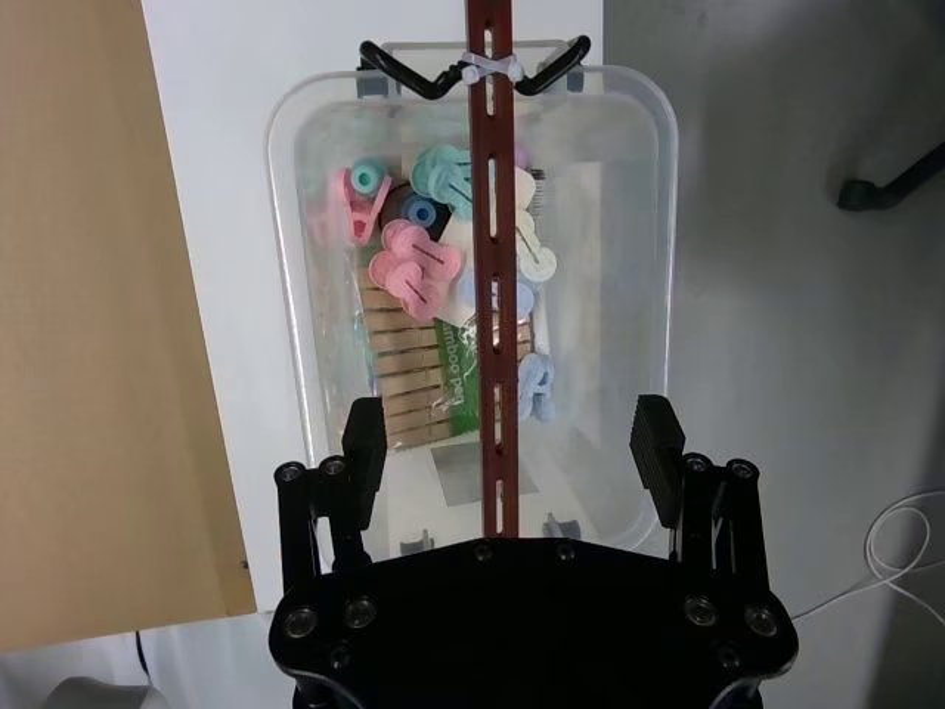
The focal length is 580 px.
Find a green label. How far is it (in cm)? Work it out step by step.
Pixel: (454, 340)
Opposite edges: (453, 327), (469, 431)
Span in pixels = sqrt((469 - 453)**2 + (431 - 327)**2) = 105 px
Physical span ~ 8.1 cm
Depth = focal length * physical span / span in pixels = 580 * 8.1 / 105 = 44.7 cm
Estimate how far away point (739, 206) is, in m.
1.103
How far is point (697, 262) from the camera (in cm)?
111.1
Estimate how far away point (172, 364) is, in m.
0.460
